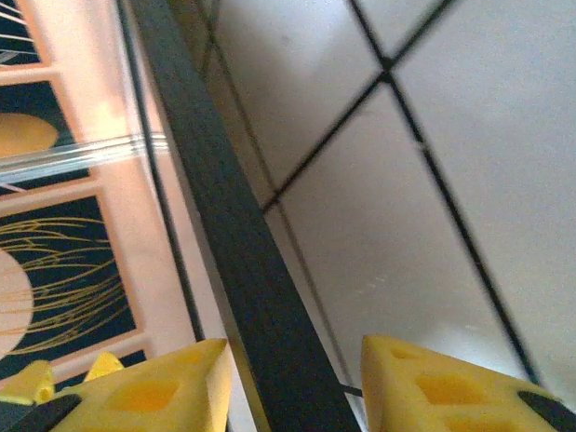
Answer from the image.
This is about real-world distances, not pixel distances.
distance pixel x=531, y=346 to pixel x=188, y=404:
74 mm.
depth of pixel x=531, y=346:
81 mm.
pixel x=355, y=31 observed depth:
103 mm.
pixel x=460, y=223 camera range:
90 mm.
pixel x=188, y=404 depth (from camera):
61 mm.
pixel x=108, y=355 distance to camera:
407 mm.
